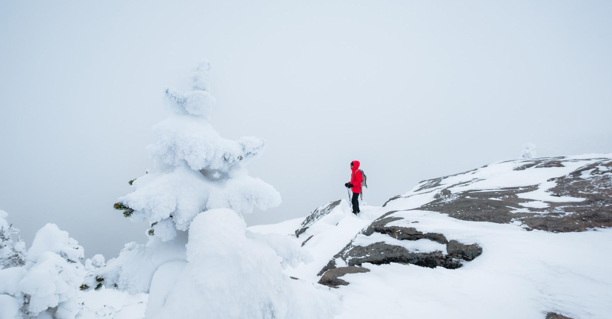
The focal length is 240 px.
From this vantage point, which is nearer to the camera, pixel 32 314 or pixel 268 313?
pixel 268 313

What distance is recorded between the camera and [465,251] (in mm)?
5571

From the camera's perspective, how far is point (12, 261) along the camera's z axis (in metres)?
14.2

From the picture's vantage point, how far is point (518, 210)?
23.3ft

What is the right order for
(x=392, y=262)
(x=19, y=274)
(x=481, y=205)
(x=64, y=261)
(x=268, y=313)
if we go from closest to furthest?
(x=268, y=313) → (x=392, y=262) → (x=481, y=205) → (x=19, y=274) → (x=64, y=261)

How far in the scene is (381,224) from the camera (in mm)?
8119

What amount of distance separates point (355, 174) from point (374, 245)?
24.0ft

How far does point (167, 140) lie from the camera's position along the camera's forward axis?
3.55m

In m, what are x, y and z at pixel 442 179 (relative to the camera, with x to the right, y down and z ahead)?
(10.66, 1.56, 19.04)

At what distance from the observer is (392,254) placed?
249 inches

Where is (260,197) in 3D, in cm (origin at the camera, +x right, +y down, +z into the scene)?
(-70, 57, 361)

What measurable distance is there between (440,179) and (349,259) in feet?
50.4

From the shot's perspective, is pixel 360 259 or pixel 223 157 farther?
pixel 360 259

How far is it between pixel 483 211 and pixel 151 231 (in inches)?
346

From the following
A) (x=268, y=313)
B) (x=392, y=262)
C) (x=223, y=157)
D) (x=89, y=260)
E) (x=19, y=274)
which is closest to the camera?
(x=268, y=313)

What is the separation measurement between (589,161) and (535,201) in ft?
21.8

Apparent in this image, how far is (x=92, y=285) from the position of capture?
3.24 m

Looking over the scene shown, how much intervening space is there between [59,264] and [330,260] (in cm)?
1499

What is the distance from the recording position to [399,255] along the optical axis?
619cm

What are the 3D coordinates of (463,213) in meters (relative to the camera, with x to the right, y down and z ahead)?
(4.99, 1.70, 7.74)

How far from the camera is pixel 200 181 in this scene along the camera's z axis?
3.70 metres

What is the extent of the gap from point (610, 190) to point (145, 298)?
98.5 ft
